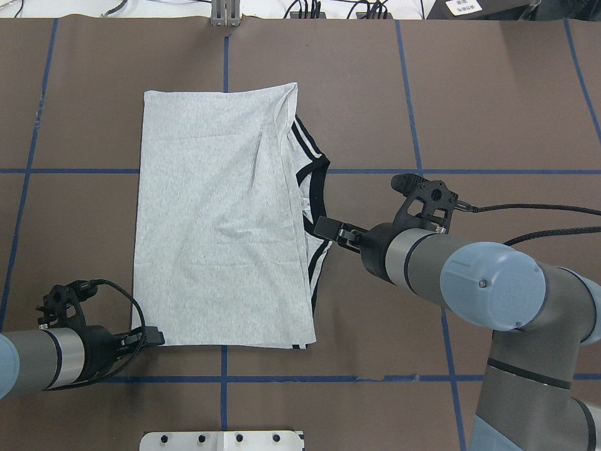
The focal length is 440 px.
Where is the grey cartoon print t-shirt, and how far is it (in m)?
(227, 256), 0.827 m
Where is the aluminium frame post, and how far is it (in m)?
(224, 12), 0.992 m
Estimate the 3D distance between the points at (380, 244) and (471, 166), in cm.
50.4
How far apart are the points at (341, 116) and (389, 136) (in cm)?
11.0
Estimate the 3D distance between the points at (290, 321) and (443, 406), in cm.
29.0
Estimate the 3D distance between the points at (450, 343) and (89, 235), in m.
0.697
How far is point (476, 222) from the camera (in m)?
0.861
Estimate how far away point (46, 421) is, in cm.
73.2
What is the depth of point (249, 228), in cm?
84.4
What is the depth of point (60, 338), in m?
0.554
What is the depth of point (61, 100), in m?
0.950
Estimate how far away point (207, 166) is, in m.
0.895
